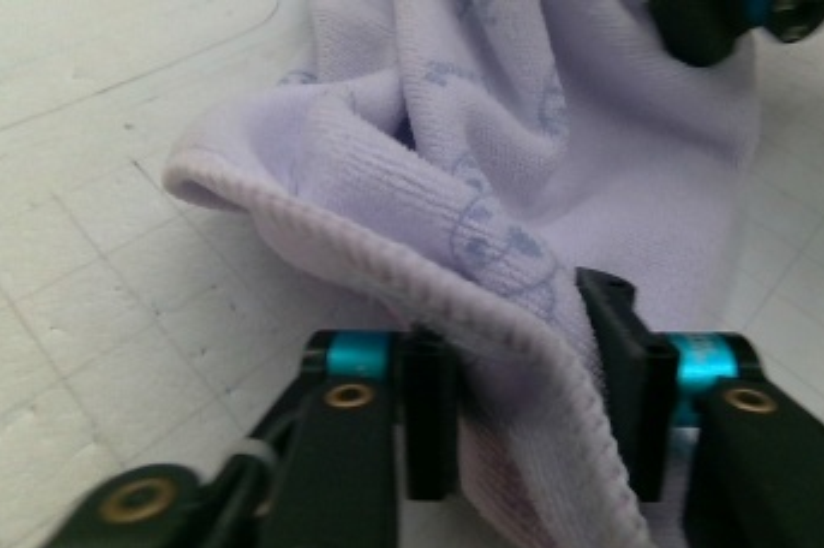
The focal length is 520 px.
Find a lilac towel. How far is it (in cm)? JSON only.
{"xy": [565, 171], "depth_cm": 14.1}
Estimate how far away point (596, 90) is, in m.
0.16
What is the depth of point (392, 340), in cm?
8.2
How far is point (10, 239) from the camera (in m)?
0.12
